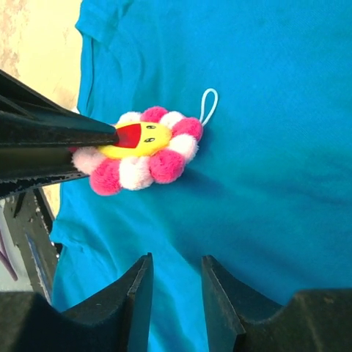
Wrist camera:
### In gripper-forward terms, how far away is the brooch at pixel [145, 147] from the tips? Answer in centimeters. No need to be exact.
Something like 4 centimeters.

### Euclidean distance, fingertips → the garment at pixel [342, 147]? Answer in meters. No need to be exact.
Close to 0.08 meters.

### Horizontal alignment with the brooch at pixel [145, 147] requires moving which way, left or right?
Left for the brooch at pixel [145, 147].

